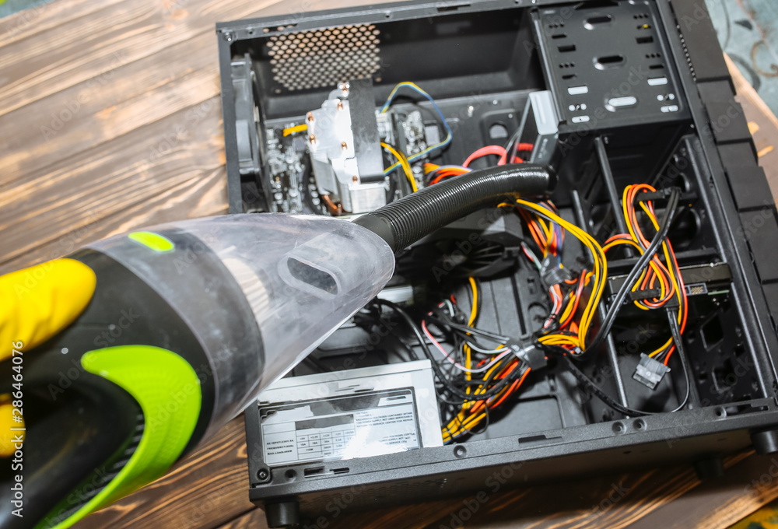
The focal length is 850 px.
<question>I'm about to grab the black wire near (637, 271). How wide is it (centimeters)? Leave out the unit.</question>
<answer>0.7</answer>
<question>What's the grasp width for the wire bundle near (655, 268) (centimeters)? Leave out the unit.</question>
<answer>5.7</answer>
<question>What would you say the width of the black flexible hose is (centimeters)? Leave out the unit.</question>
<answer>3.2</answer>
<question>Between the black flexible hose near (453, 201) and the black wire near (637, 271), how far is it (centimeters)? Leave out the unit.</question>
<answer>15.5</answer>
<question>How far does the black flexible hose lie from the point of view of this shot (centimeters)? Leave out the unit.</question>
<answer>66.0</answer>
